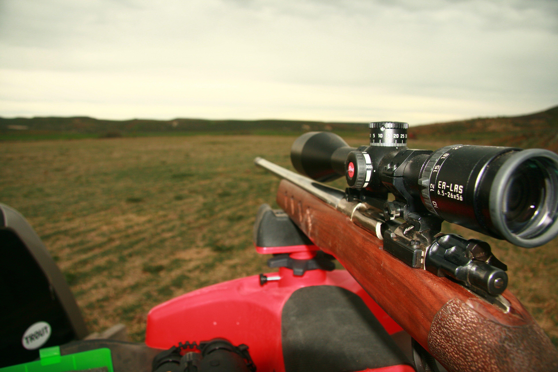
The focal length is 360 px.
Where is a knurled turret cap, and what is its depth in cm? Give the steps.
Pixel: (389, 125)
Opposite edges: (369, 125), (408, 125)
Span in pixels = 408 − 369 = 39 px
Real span ≈ 3.8 cm
Distance = focal length × real span ÷ span in pixels = 360 × 3.8 ÷ 39 = 35.1 cm
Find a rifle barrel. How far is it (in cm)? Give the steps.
Pixel: (333, 198)
Opposite edges: (256, 158), (395, 226)
Span in pixels = √((395 − 256)² + (226 − 158)²) = 155 px
Real span ≈ 19.4 cm
Distance = focal length × real span ÷ span in pixels = 360 × 19.4 ÷ 155 = 45.1 cm
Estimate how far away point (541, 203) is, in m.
0.244
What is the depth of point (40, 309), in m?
0.586
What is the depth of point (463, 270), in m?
0.263
